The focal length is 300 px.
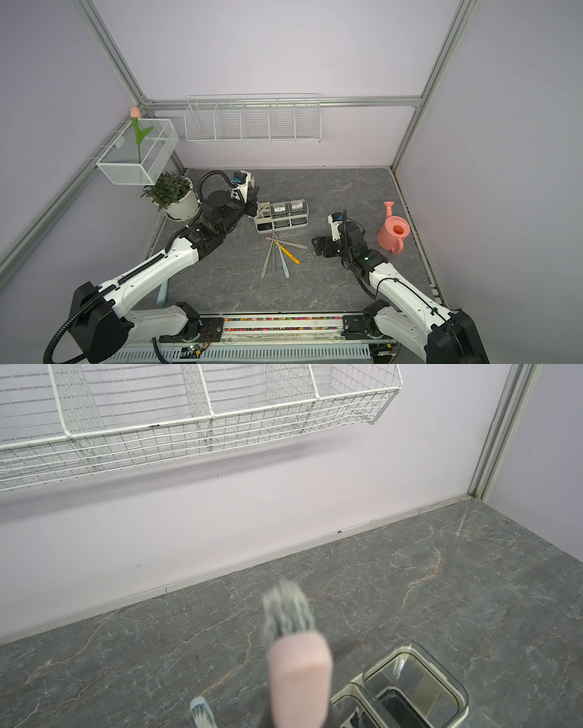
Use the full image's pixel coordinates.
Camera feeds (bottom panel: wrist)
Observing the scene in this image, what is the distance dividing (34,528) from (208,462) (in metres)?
0.257

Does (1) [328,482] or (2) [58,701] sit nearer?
(2) [58,701]

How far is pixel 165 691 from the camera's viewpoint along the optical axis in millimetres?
399

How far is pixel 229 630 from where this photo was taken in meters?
0.466

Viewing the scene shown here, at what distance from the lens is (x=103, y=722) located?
0.373m

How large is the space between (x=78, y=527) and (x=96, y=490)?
62 mm

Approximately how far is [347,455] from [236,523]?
24.0 centimetres

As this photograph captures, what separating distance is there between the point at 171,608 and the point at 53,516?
21.0 centimetres

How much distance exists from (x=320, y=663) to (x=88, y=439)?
0.934 ft

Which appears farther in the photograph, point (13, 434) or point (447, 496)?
point (447, 496)

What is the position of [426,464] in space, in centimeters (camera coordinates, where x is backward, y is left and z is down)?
(-66.1, -29.6, -16.9)

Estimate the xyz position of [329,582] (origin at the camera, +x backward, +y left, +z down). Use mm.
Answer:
(-535, -68, 58)

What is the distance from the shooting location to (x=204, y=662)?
0.428 metres

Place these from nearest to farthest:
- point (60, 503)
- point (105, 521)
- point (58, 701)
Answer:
point (58, 701) → point (60, 503) → point (105, 521)

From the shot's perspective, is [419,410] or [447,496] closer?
[419,410]

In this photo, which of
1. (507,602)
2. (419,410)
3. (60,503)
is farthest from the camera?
(419,410)

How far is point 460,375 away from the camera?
0.575m

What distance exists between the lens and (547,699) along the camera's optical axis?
383 mm

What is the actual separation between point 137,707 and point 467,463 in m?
0.788

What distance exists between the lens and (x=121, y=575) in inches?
20.18

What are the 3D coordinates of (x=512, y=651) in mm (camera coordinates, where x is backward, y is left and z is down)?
(-433, -310, 138)

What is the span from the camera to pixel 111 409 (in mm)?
382

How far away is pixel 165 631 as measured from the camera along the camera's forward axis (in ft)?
1.528
